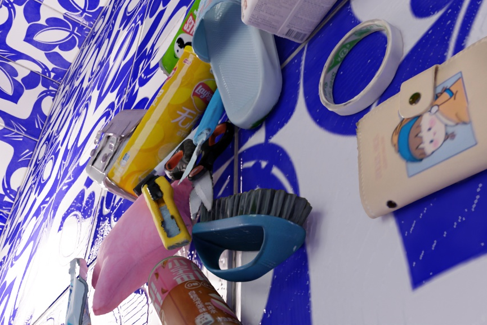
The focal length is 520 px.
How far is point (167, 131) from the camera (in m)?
0.678
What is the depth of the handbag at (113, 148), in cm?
84.6
